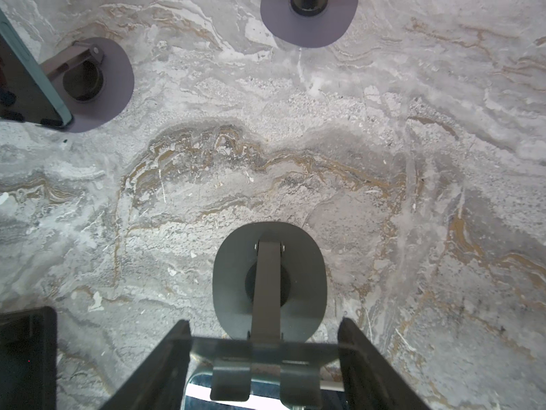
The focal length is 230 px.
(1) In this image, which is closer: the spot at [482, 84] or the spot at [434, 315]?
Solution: spot at [434, 315]
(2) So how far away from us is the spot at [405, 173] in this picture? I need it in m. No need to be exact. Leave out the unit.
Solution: 0.18
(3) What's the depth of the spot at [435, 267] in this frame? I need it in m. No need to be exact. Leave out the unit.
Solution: 0.17
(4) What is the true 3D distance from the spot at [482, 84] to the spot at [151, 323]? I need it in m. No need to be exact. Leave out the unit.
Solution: 0.31
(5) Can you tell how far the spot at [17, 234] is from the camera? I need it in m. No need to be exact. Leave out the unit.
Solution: 0.18
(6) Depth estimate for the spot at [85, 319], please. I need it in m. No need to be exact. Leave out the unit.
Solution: 0.17
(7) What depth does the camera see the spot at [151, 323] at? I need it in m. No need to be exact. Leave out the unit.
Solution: 0.17
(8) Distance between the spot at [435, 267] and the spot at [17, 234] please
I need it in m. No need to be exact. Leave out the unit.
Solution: 0.32
